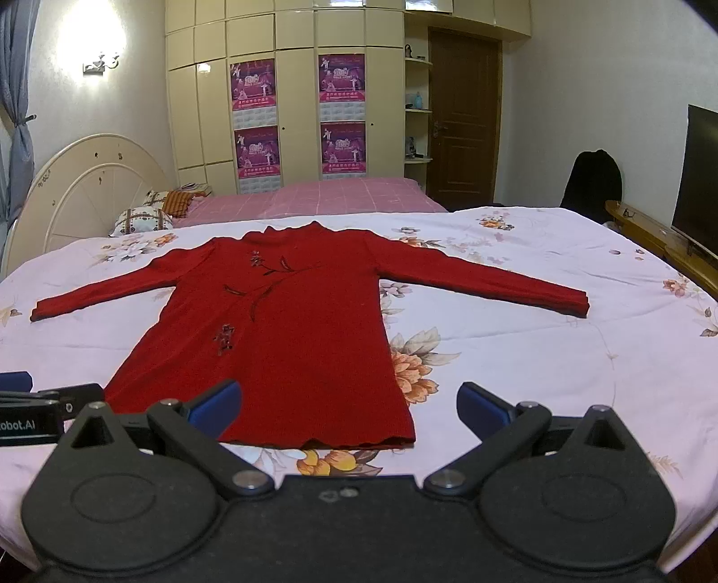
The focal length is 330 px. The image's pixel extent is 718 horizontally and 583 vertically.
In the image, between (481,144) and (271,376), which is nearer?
(271,376)

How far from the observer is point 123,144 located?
1.64m

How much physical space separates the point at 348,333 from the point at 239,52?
291.3 centimetres

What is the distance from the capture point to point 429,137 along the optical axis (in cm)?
311.7

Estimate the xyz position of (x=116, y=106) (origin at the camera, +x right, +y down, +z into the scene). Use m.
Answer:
(-1.603, -1.367, 1.519)

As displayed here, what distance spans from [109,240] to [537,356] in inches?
42.79

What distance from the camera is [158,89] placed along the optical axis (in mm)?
1992

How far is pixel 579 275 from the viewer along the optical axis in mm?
537

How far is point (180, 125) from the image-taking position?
2362 mm

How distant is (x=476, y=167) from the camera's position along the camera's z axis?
3341 millimetres

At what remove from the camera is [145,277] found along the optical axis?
570 millimetres

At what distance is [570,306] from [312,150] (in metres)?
2.74

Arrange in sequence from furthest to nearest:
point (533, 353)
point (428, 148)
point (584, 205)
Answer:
point (428, 148), point (584, 205), point (533, 353)

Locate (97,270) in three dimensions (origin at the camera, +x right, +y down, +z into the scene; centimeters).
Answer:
(-61.4, -9.0, 62.3)

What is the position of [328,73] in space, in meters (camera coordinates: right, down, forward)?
(-0.205, -1.986, 2.302)

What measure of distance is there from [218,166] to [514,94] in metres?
3.11

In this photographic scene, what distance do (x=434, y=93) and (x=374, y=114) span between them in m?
0.87

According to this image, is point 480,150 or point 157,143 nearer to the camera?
point 157,143

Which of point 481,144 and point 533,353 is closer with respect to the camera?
point 533,353

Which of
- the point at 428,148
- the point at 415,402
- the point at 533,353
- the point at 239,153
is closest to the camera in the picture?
the point at 415,402

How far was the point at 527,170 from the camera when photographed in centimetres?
286.5

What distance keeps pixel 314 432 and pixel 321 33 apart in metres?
3.01

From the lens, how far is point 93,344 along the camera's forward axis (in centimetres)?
39.9
